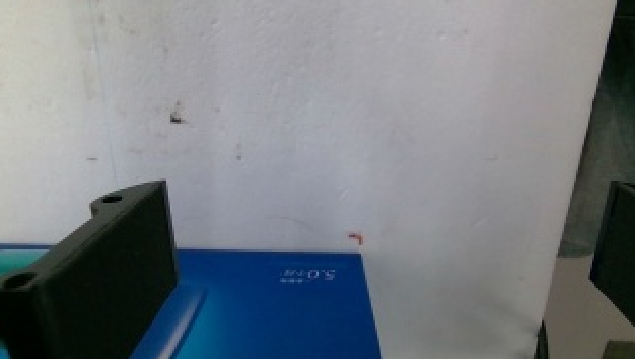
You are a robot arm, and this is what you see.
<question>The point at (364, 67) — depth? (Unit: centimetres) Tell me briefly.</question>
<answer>Looking through the camera, the point at (364, 67) is about 25.9 cm away.</answer>
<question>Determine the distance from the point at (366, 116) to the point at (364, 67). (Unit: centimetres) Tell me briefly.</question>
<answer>Measured point to point, the point at (366, 116) and the point at (364, 67) are 2.9 cm apart.</answer>
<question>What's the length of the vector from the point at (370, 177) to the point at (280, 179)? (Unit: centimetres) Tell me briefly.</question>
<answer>The point at (370, 177) and the point at (280, 179) sit about 5.7 cm from each other.</answer>
